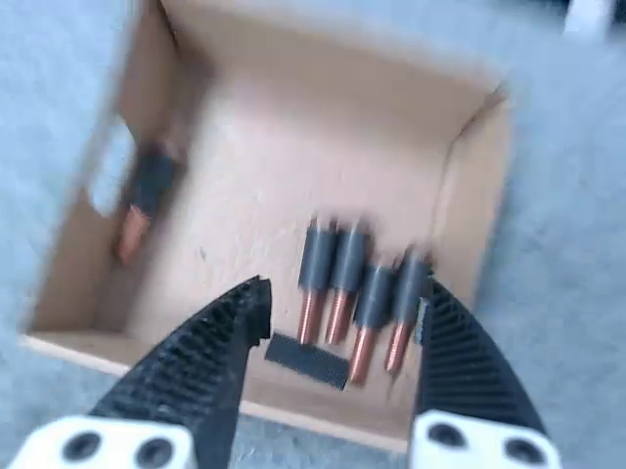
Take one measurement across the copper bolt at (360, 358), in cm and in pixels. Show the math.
Physical span ≈ 3.2 cm
Edges: (354, 384), (369, 328)
Span in pixels = sqrt((369 - 354)^2 + (384 - 328)^2) = 58 px
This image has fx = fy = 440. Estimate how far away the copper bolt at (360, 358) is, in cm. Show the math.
Distance from the camera = focal length * physical span / span in pixels = 440 * 3.2 / 58 = 24.3 cm
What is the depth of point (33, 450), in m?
0.073
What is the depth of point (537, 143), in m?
0.273
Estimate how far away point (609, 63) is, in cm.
28.0
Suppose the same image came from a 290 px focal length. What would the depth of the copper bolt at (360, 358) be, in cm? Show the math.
Distance from the camera = focal length * physical span / span in pixels = 290 * 3.2 / 58 = 16.0 cm
